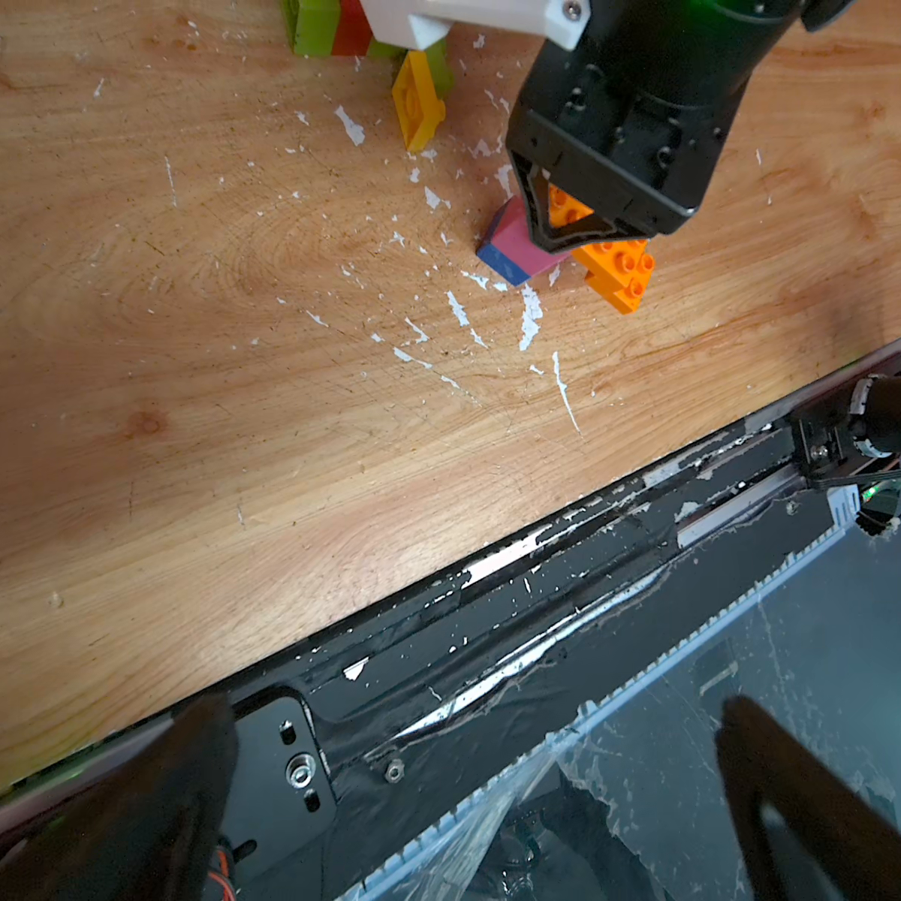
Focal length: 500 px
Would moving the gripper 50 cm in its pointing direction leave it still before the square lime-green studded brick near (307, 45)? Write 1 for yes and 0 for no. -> 0
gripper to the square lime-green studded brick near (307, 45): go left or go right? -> Left!
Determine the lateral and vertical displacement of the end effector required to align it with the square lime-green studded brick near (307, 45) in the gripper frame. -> Left 8.2 cm, up 13.8 cm
